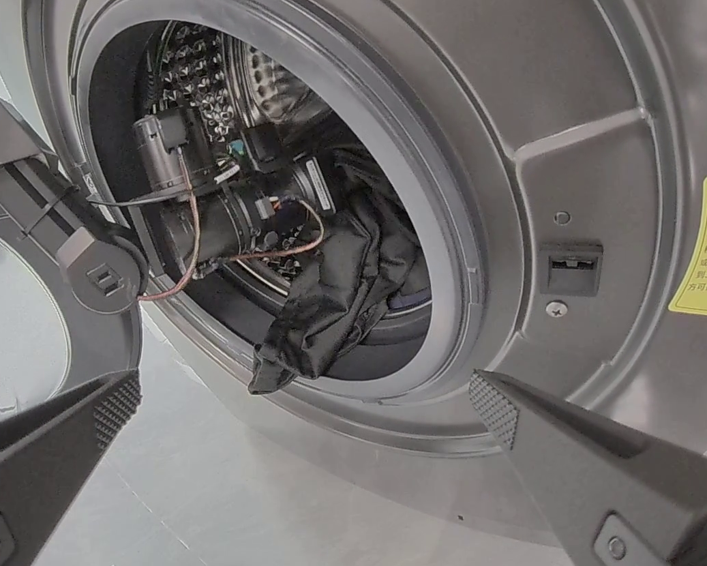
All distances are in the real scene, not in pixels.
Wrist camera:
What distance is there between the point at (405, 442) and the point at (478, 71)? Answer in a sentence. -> I get 28.3 cm.
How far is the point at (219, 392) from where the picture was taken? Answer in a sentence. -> The camera is 54.7 cm from the point at (219, 392).
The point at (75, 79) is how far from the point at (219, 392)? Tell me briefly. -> Best guess: 49.4 cm.
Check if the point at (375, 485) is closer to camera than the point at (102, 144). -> No
